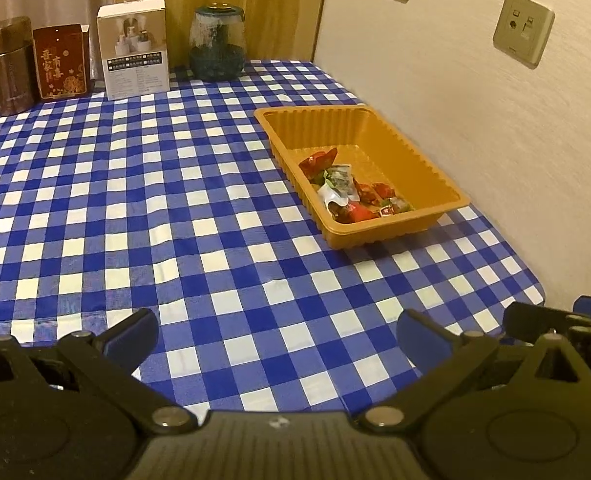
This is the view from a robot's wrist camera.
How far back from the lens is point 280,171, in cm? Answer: 52.7 cm
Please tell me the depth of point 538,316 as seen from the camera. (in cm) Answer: 14.7 cm
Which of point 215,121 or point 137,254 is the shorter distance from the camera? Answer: point 137,254
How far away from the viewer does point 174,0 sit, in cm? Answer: 64.3 cm
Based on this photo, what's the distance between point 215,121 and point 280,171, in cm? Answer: 17.7 cm
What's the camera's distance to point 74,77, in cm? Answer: 58.4 cm
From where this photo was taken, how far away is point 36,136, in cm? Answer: 50.8 cm
